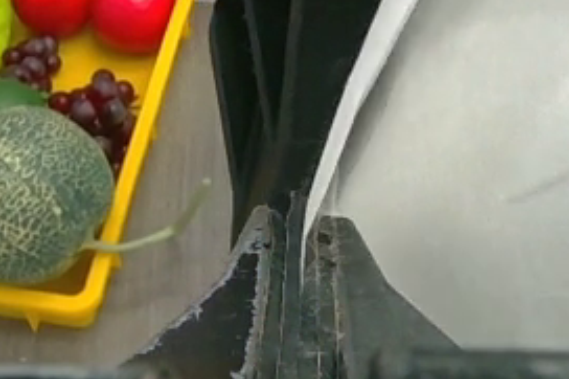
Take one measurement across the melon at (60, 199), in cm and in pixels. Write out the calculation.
Physical size ~ 10.3 cm
Edges: (22, 283), (89, 136)
Size in the image = sqrt((89 - 22)**2 + (283 - 136)**2) = 162 px
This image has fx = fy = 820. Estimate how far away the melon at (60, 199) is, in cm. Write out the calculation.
Distance from the camera = focal length * physical size / size in the image = 820 * 10.3 / 162 = 52.1 cm
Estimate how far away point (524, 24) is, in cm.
15.3
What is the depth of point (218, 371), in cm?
7.7
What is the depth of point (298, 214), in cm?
13.9
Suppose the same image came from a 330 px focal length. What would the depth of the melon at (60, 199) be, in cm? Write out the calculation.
Distance from the camera = focal length * physical size / size in the image = 330 * 10.3 / 162 = 21.0 cm
